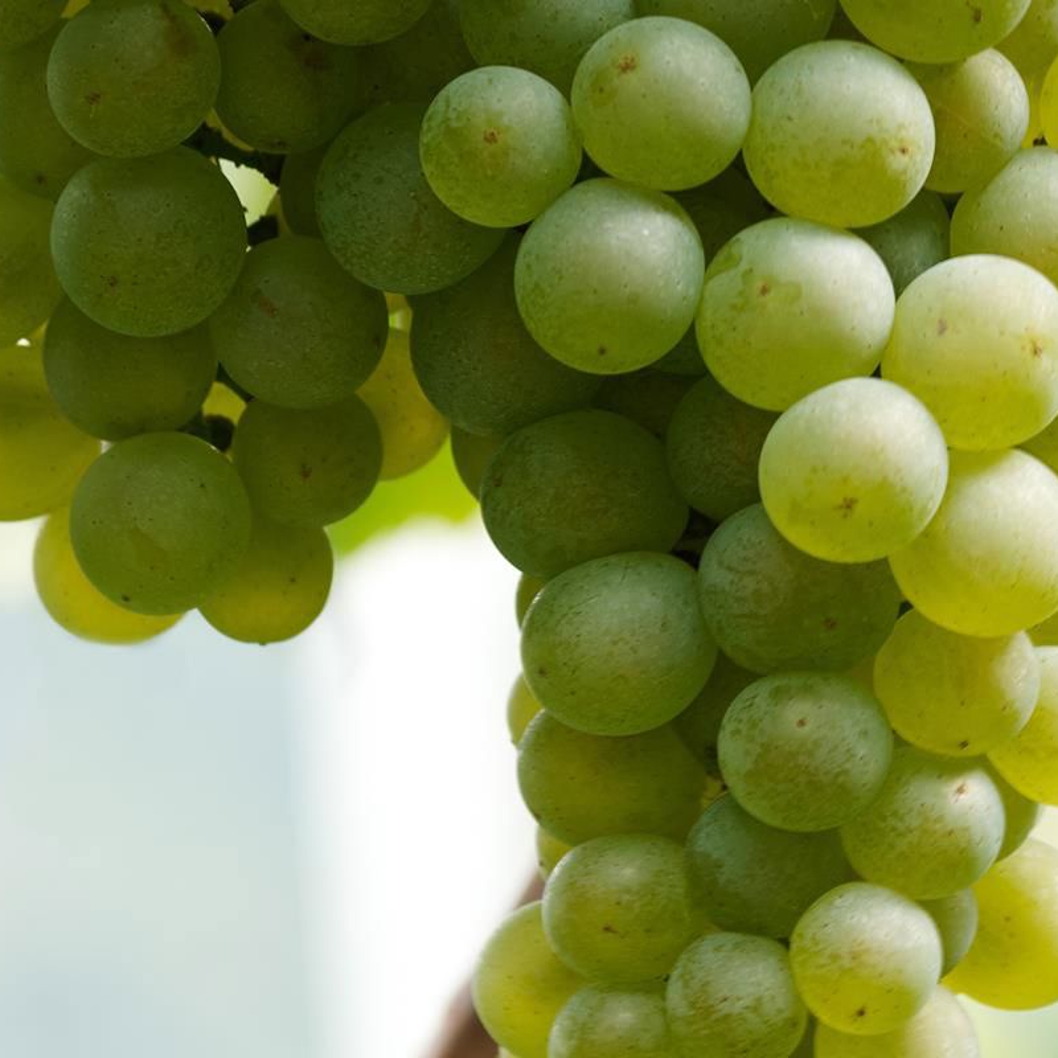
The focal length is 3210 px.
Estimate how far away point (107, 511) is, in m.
0.264
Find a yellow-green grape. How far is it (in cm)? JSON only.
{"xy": [985, 348], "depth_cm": 24.1}
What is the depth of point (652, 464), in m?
0.259
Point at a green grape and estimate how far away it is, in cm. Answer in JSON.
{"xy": [579, 493], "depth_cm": 25.5}
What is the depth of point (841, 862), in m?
0.255
